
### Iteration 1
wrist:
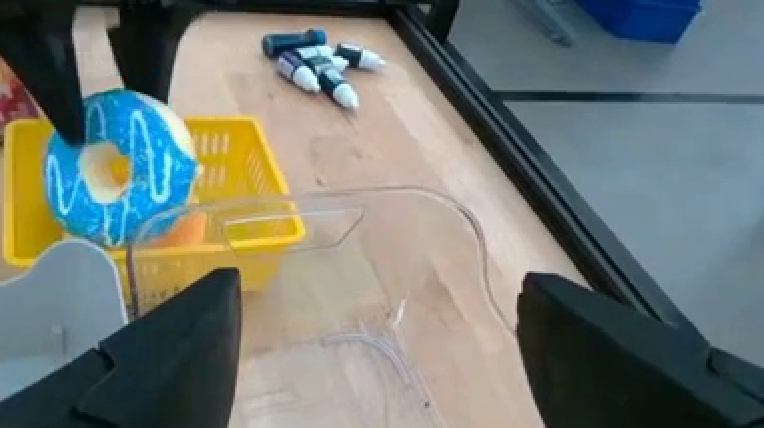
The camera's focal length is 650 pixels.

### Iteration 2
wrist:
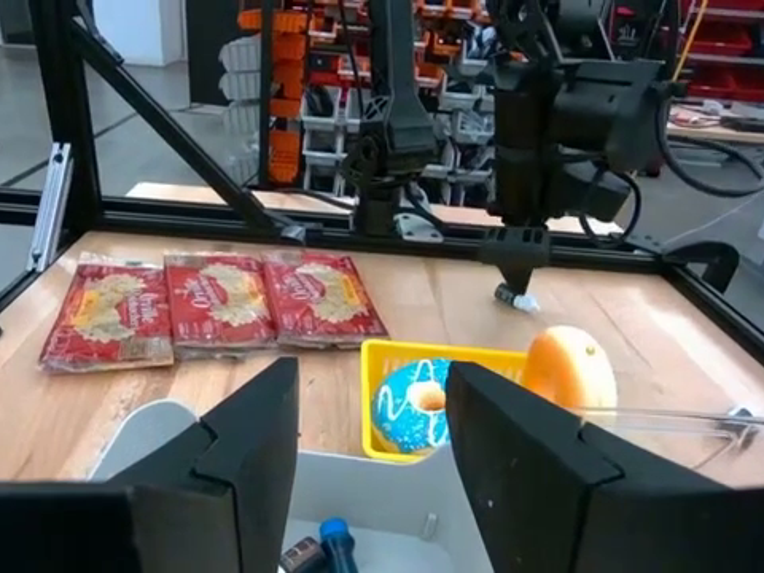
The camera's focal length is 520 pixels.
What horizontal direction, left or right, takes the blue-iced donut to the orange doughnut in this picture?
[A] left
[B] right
B
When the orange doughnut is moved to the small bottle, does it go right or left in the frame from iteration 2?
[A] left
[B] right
A
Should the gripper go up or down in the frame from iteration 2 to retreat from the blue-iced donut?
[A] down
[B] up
B
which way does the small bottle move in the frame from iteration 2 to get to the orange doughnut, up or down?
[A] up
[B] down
A
